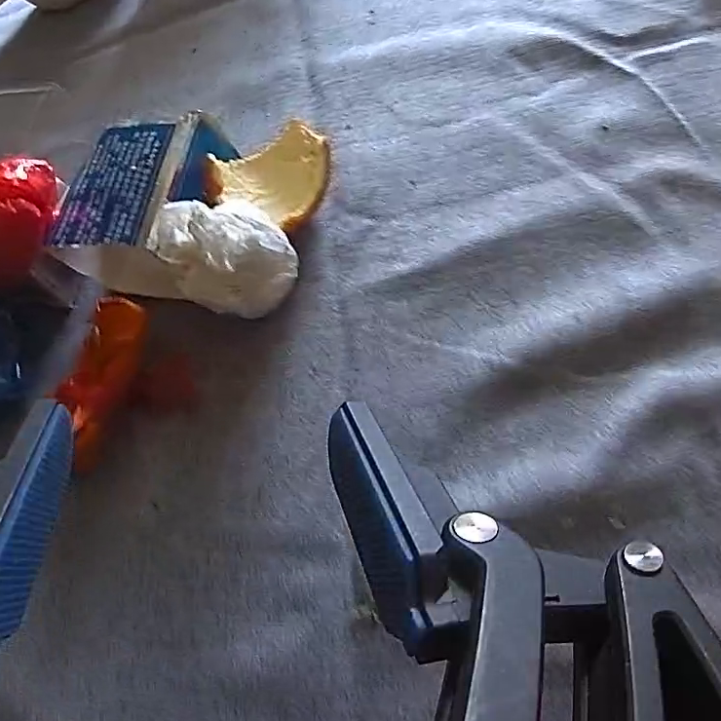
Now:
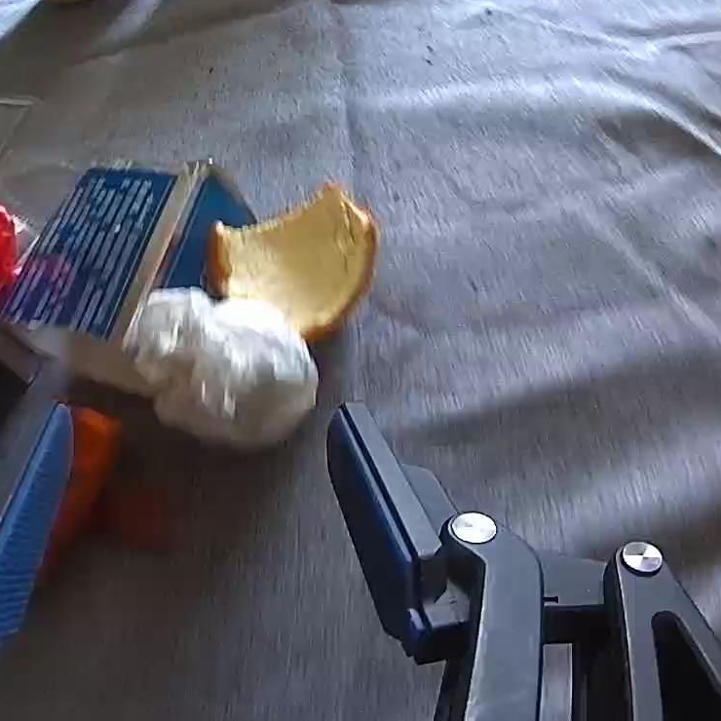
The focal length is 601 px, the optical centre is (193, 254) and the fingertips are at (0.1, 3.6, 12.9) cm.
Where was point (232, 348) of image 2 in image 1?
[228, 230]
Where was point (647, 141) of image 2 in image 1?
[550, 61]
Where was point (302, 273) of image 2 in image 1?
[278, 186]
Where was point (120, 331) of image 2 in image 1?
[144, 237]
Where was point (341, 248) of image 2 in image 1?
[306, 163]
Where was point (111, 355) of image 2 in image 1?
[138, 257]
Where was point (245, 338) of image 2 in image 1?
[236, 222]
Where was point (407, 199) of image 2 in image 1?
[357, 127]
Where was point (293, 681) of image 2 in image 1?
[305, 493]
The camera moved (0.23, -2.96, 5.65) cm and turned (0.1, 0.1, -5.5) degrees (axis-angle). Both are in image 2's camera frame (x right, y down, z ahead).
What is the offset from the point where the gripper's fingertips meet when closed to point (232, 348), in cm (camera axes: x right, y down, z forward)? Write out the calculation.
Same point in image 1: (228, 230)
Lens distortion: small
Corrected for the turn = (228, 230) rotated by (-0.1, -0.1, 5.5) degrees = (229, 234)
Shift in y = 234 − 348 = -114 px
Pixels from centre = 234 − 254 = -20 px
Depth = (focal length × move down − pixels from centre × move ahead) ÷ shift = (601 × (-2.96) − (-20) × 5.65) ÷ (-114) = (-1778.96 − (-113)) ÷ (-114) = -1665.96 ÷ (-114) = 14.6 cm
Right of the camera = (x − centre x) × depth ÷ focal length = (232 − 193) × 14.6 ÷ 601 = 0.9 cm
Down from the camera = (y − centre y) × depth ÷ focal length = (348 − 254) × 14.6 ÷ 601 = 2.3 cm
Offset = (right, down, depth) − fingertips = (0.9, 2.3, 14.6) − (0.1, 3.6, 12.9) = (0.8, -1.3, 1.7) cm
Between the fingers? no
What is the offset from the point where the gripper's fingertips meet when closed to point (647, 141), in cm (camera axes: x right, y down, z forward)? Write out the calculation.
Same point in image 1: (550, 61)
Lens distortion: too large to triangulate
Depth ≈ 16.9 cm
Right of the camera ≈ 16.4 cm
Down from the camera ≈ -4.1 cm
Offset = (right, down, depth) − fingertips = (16.4, -4.1, 16.9) − (0.1, 3.6, 12.9) = (16.3, -7.7, 4.0) cm
Between the fingers? no
